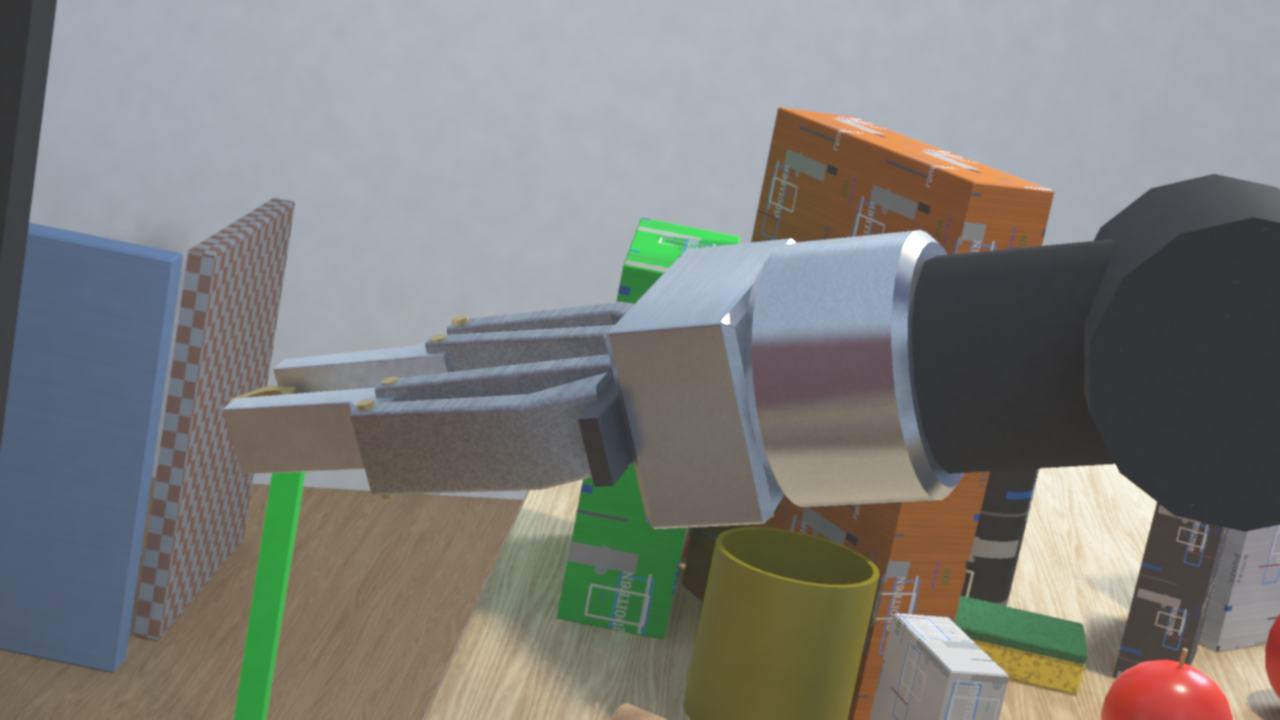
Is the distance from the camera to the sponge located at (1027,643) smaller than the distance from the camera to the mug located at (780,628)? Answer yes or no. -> No
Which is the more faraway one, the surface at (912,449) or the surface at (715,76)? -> surface at (715,76)
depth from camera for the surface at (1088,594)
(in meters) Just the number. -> 1.46
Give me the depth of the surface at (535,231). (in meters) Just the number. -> 4.40
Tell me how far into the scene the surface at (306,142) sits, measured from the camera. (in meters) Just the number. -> 4.18
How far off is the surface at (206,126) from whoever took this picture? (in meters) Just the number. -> 4.10
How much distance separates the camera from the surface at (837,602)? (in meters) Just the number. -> 1.09
